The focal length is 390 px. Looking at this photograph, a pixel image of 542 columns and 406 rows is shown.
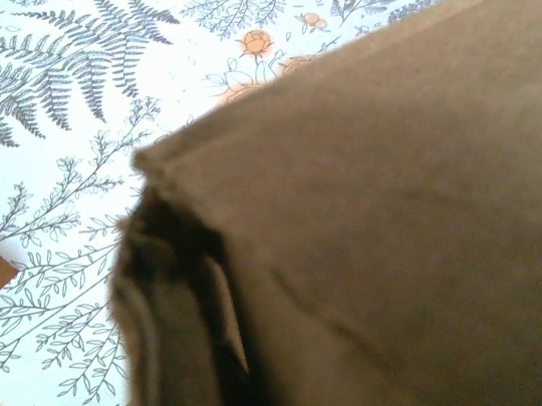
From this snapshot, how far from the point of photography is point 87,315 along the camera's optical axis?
0.17 metres

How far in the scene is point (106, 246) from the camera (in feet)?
0.60

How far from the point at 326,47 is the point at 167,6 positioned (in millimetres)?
107

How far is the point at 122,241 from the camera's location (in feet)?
0.59

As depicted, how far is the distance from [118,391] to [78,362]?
0.068 ft

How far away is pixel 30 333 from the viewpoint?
0.16m

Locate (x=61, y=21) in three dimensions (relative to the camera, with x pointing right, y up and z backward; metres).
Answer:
(-0.127, 0.111, -0.245)

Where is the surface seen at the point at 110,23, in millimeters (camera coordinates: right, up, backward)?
(-99, 111, -247)

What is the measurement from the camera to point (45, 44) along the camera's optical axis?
236 mm

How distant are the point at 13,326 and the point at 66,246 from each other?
0.04 m

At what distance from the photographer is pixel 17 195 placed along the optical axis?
0.626ft

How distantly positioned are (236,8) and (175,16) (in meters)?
0.04

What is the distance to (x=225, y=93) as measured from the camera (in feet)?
0.75

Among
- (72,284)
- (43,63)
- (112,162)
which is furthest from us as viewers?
(43,63)

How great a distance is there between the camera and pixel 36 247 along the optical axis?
0.591ft

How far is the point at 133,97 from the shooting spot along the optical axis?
223mm

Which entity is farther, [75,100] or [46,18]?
[46,18]

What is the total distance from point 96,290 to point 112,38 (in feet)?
0.51

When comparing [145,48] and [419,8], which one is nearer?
[145,48]

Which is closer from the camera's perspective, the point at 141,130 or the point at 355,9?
the point at 141,130

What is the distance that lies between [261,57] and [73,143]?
11.9 centimetres

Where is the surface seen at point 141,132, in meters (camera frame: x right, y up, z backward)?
(-0.069, 0.037, -0.213)

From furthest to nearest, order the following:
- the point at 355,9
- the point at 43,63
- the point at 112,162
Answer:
1. the point at 355,9
2. the point at 43,63
3. the point at 112,162
